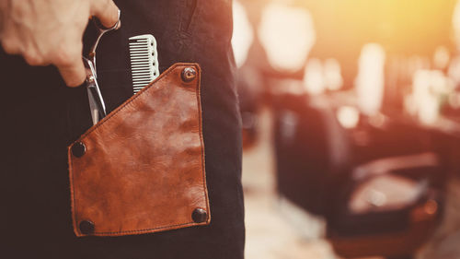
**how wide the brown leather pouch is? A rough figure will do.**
Best guess: 161mm.

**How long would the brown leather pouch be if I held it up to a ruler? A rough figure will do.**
It measures roughly 225mm.

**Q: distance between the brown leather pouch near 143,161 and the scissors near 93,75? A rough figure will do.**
The distance is about 114mm.

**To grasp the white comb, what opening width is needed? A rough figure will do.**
30mm wide.

